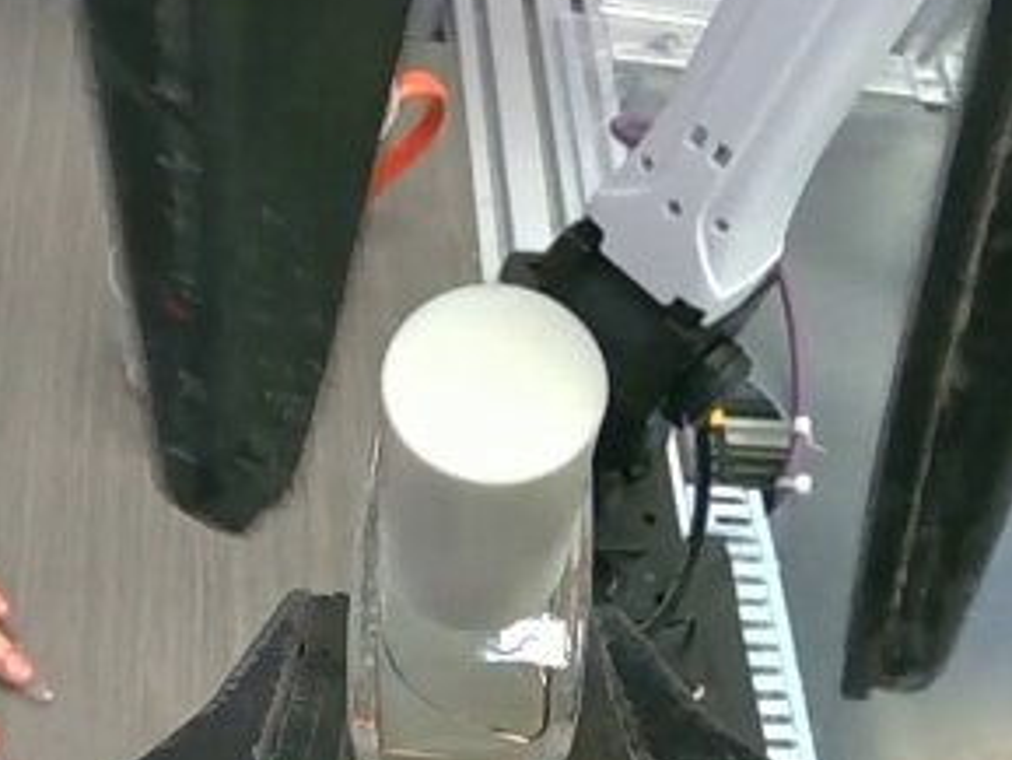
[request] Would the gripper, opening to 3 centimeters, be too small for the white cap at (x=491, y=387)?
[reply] no
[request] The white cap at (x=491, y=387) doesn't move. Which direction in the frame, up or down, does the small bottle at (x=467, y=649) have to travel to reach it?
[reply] up
